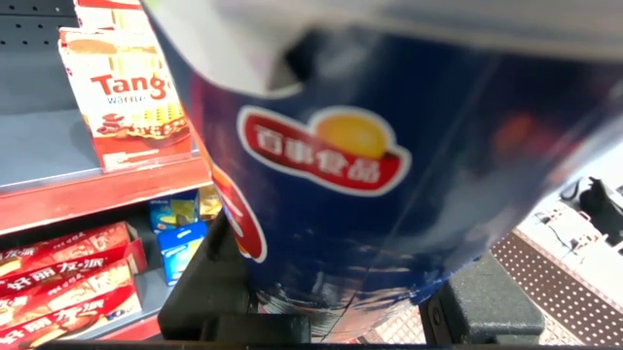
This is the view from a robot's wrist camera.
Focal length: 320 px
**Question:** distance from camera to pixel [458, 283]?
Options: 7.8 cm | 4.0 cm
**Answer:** 7.8 cm

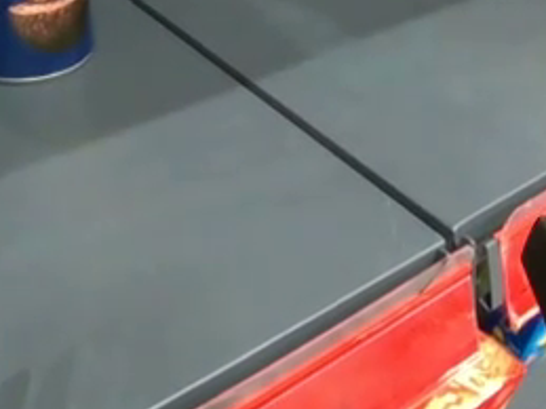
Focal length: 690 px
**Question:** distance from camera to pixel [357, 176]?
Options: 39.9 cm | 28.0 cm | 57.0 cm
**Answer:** 28.0 cm

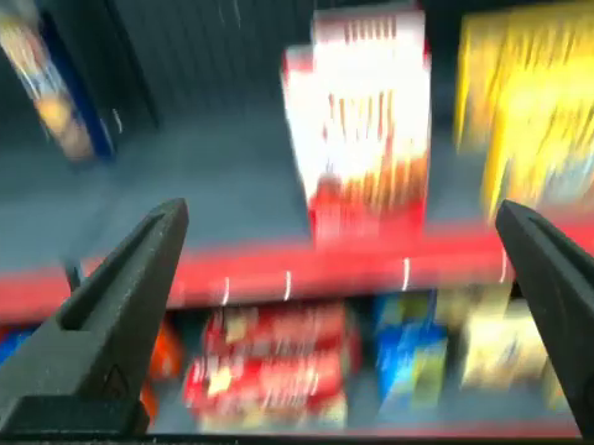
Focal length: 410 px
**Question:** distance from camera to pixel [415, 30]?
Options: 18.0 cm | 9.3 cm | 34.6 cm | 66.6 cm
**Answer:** 34.6 cm

